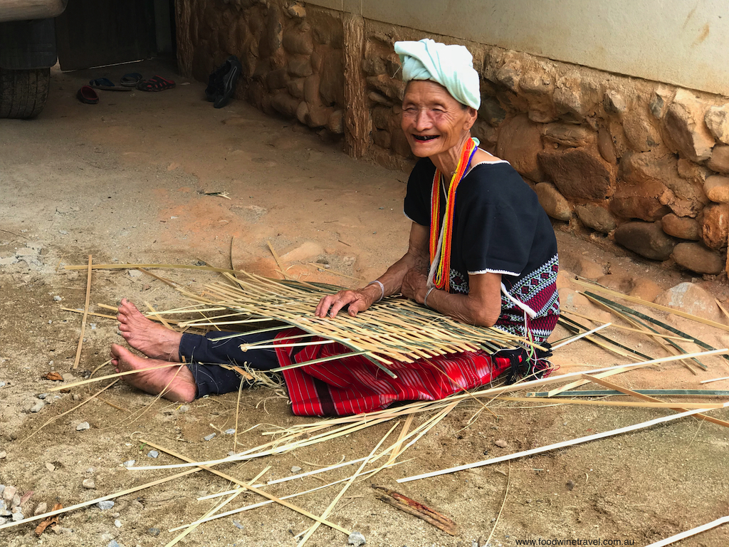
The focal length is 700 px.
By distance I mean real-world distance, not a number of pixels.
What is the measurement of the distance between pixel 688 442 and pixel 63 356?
2054 mm

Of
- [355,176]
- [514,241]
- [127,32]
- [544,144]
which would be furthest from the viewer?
[127,32]

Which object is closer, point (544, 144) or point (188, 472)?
point (188, 472)

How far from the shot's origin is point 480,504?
180 cm

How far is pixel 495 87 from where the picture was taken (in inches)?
148

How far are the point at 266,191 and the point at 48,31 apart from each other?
5.91 feet

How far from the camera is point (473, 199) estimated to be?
2.04m

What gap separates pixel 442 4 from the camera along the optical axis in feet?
12.8

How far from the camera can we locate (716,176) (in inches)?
117

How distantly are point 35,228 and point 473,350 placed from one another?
8.01ft

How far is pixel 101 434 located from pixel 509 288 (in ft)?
4.27

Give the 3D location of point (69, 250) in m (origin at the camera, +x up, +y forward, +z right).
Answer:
(0.11, 3.28, -1.38)

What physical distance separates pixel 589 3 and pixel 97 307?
2.51 metres

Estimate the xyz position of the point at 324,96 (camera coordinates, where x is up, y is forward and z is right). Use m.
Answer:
(1.27, 5.05, -0.28)

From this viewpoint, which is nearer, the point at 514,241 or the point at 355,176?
the point at 514,241

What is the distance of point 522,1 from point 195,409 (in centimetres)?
253

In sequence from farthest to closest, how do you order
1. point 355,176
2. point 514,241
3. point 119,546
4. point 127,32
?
point 127,32 > point 355,176 > point 514,241 > point 119,546

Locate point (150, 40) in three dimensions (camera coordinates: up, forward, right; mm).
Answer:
(2469, 7445, -2265)

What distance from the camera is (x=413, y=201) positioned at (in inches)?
94.5

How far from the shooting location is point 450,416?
2189 mm

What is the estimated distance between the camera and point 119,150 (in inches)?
186

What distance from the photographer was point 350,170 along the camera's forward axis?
184 inches

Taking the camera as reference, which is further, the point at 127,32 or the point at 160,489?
the point at 127,32
